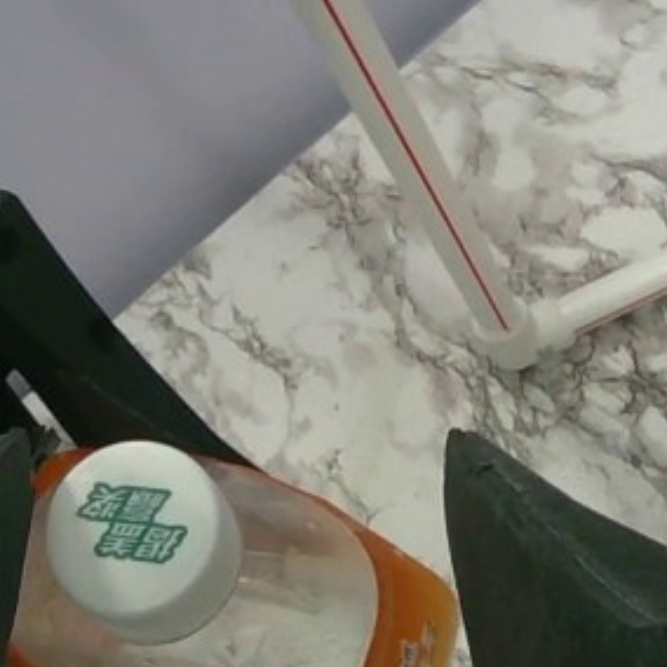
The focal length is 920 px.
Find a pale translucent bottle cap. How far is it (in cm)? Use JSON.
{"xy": [139, 536], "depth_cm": 15.7}
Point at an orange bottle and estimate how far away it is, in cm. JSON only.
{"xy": [207, 609], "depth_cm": 16.1}
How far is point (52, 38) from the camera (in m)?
0.65
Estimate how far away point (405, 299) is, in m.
0.65
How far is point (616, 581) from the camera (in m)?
0.08
